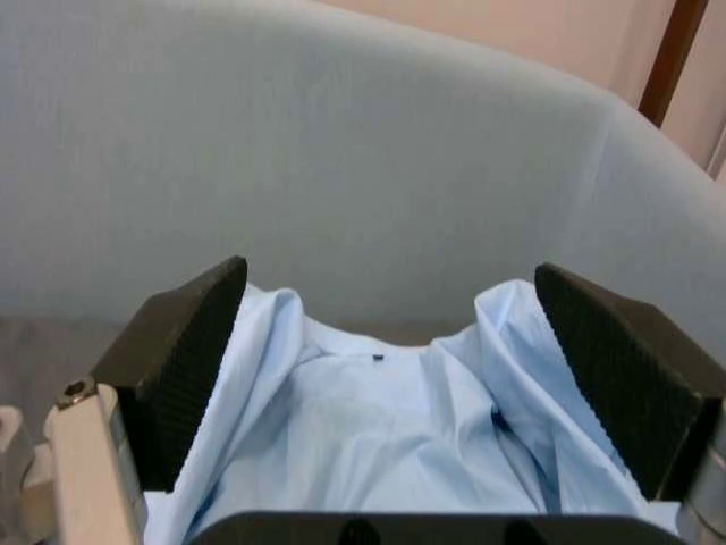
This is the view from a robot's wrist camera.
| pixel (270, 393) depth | 0.302 metres. |
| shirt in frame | Yep. |
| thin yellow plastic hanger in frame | Nope. |
